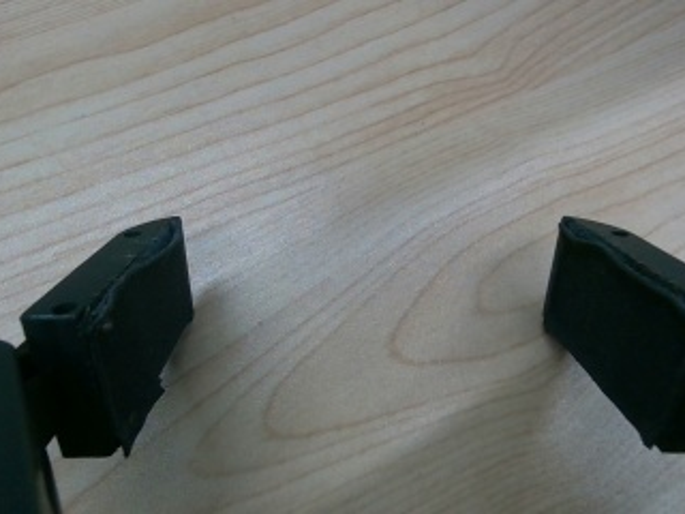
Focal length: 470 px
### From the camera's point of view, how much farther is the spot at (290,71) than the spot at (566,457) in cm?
3.5 centimetres.

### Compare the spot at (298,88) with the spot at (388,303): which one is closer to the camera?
The spot at (388,303).

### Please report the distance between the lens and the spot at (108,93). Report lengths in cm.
13.6 centimetres.

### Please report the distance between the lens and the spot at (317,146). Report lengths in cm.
13.2 centimetres.

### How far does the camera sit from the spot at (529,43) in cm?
14.8 centimetres.

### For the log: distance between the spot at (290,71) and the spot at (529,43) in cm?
7.7 centimetres.

